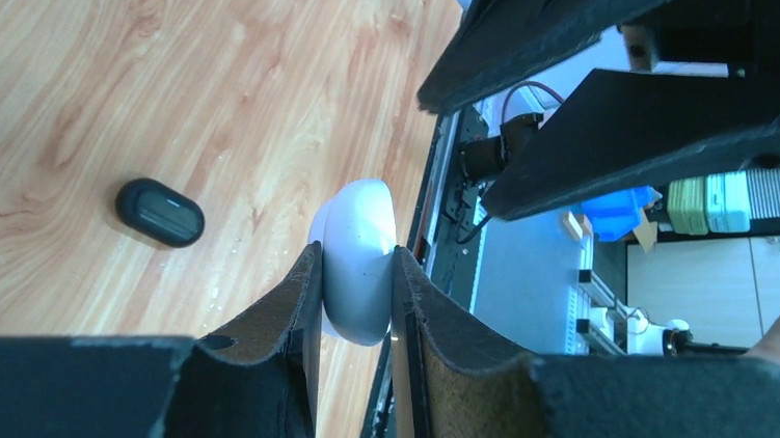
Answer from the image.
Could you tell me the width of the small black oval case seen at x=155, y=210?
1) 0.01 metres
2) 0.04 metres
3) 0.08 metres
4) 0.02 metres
2
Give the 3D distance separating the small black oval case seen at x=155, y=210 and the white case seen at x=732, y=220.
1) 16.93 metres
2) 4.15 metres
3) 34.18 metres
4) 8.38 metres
2
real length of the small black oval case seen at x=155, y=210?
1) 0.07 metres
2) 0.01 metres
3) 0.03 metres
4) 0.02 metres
1
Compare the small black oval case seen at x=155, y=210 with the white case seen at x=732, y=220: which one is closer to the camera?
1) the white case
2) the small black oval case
2
